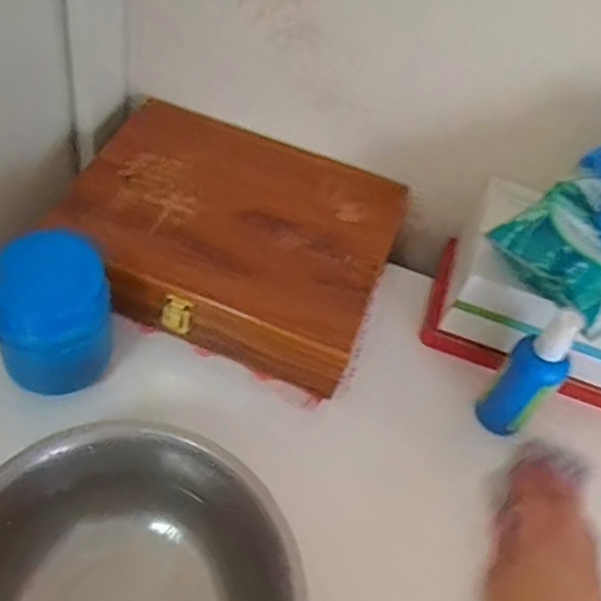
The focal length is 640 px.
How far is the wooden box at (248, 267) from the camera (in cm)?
57.2
